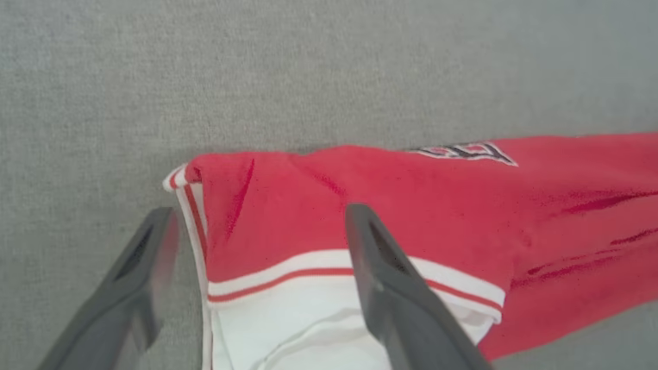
[request] Which of the spot at x=577, y=362 and the spot at x=624, y=114 is the camera farther from?
(A) the spot at x=624, y=114
(B) the spot at x=577, y=362
[reply] A
[request] What's the camera depth reading for the spot at x=91, y=275?
(A) 0.192 meters
(B) 0.087 meters
(C) 0.040 meters
(D) 0.018 meters
[reply] A
[request] I want to know how far the spot at x=460, y=298 is from the camera.
(A) 0.118 meters
(B) 0.227 meters
[reply] B
[request] Give me the depth of the spot at x=632, y=241.
(A) 0.824 meters
(B) 1.333 meters
(C) 0.315 meters
(D) 0.509 meters
[reply] C
